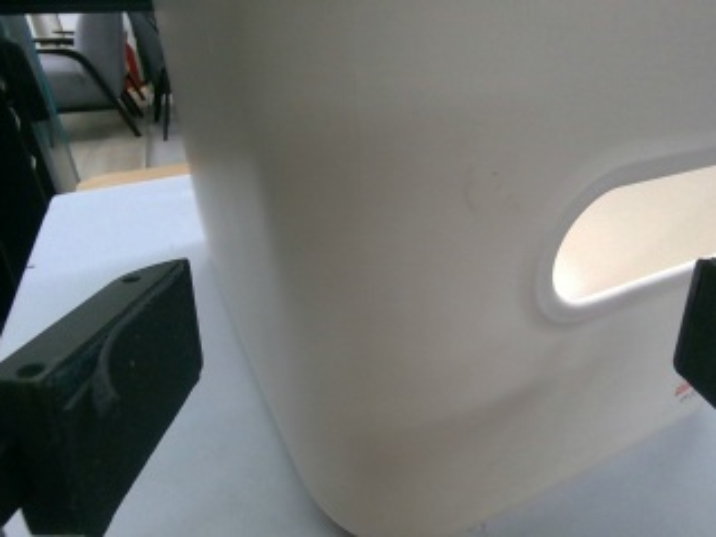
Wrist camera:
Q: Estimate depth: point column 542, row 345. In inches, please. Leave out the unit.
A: 4.6
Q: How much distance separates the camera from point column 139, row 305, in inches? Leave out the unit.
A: 3.0
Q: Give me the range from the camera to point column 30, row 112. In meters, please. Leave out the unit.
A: 1.114
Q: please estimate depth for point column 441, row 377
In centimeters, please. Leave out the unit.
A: 10.7
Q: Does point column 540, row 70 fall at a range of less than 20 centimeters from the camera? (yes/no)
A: Yes.
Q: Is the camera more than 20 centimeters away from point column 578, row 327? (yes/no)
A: No.
